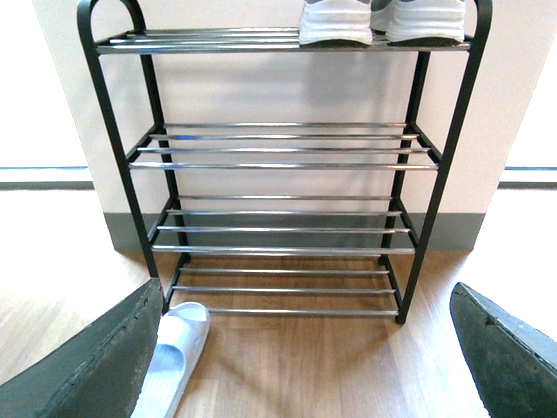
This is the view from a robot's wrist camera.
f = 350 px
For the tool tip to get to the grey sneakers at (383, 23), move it 0.12 metres right, 0.06 metres up and 0.42 metres forward.
